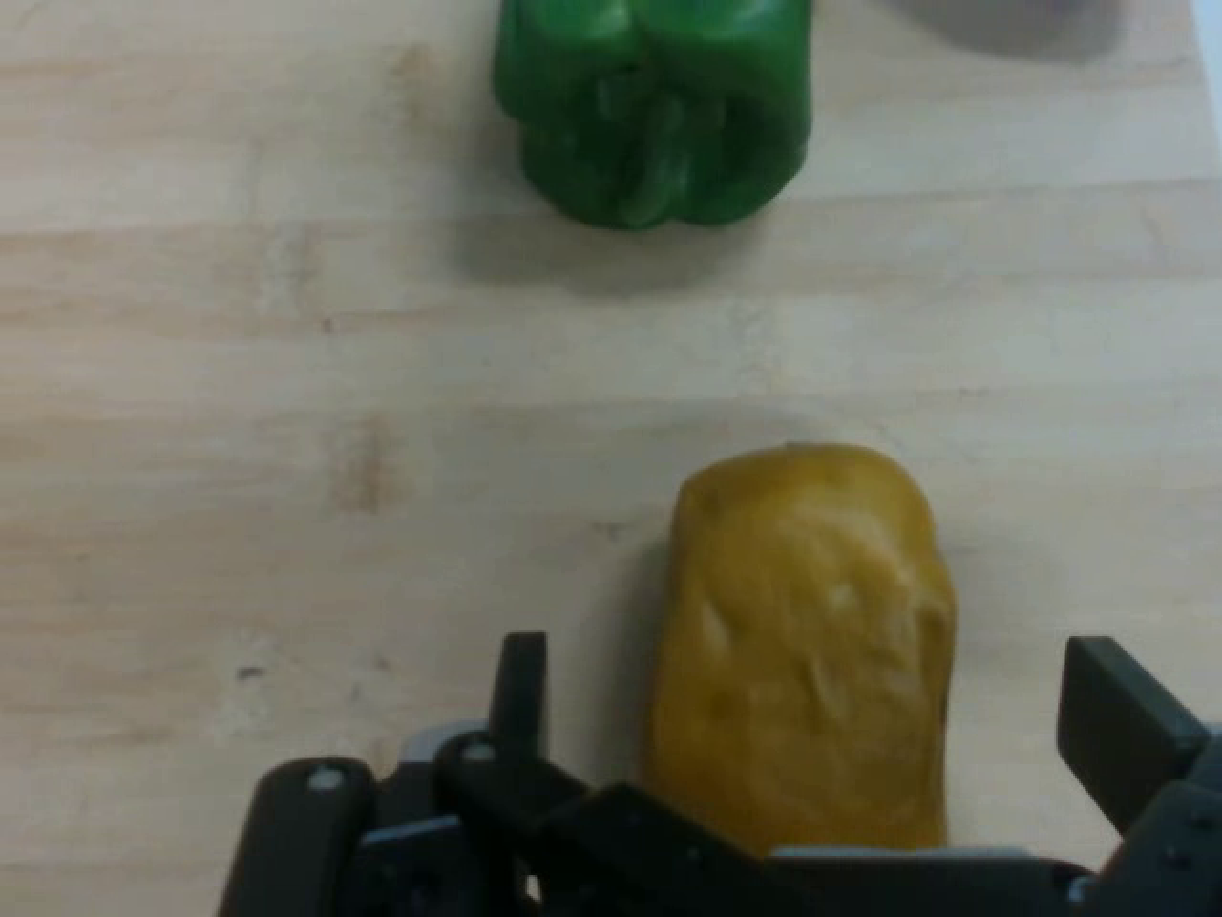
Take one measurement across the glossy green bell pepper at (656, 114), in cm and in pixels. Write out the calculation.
Real span ≈ 6.3 cm
Endpoints: (510, 114), (810, 114)
Apparent span = 810 - 510 = 300 px
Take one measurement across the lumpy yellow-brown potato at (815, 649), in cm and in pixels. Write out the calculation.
Real span ≈ 5.0 cm
Endpoints: (663, 643), (951, 656)
Apparent span = sqrt((951 - 663)^2 + (656 - 643)^2) = 288 px
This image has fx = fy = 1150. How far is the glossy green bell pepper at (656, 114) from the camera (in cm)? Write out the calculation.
Depth = focal length * real span / apparent span = 1150 * 6.3 / 300 = 24.1 cm
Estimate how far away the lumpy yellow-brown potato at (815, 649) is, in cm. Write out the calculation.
Depth = focal length * real span / apparent span = 1150 * 5.0 / 288 = 20.0 cm
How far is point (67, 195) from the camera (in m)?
0.284
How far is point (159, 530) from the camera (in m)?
0.261
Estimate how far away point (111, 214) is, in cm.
28.2
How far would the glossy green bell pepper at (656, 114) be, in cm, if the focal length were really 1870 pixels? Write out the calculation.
Depth = focal length * real span / apparent span = 1870 * 6.3 / 300 = 39.3 cm
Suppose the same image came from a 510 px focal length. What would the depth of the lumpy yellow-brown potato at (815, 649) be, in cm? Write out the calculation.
Depth = focal length * real span / apparent span = 510 * 5.0 / 288 = 8.9 cm
